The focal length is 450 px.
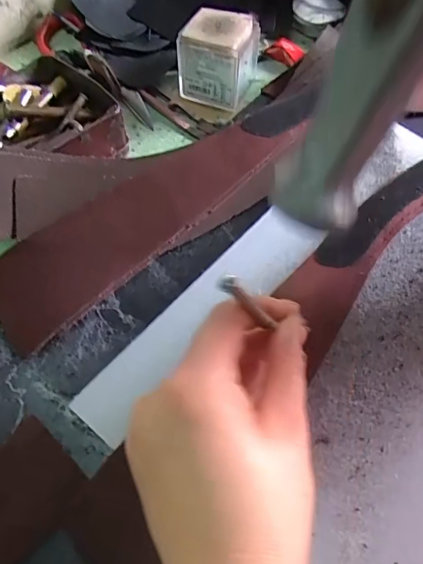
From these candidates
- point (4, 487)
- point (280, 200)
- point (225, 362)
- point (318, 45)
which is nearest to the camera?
point (280, 200)

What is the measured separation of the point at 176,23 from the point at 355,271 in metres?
0.306

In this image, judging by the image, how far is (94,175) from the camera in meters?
0.336

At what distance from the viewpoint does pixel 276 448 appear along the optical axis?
0.535ft

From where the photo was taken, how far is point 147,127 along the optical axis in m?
0.407

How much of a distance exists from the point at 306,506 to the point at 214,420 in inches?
1.85

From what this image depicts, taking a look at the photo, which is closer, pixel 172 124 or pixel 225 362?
pixel 225 362

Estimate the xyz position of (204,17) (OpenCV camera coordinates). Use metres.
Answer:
(-0.004, -0.217, 0.384)

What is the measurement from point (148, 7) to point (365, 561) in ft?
1.588

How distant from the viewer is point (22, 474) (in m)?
0.247

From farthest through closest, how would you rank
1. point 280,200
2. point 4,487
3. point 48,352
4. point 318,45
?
point 318,45 → point 48,352 → point 4,487 → point 280,200

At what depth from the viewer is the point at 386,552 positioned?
198 mm

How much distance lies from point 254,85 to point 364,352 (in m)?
0.296

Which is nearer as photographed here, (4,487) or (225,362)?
(225,362)

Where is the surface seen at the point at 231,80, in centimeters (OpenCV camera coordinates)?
(1.8, -16.8, 38.7)

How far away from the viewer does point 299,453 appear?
0.167 meters

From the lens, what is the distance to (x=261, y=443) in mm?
161

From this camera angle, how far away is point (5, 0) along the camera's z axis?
0.430 metres

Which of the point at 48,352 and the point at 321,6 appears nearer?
the point at 48,352

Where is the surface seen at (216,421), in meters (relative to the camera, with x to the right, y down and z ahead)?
(0.002, 0.050, 0.158)

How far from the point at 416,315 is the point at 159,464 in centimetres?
17.6

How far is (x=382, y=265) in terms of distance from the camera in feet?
0.899

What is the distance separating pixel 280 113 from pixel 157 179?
113 mm
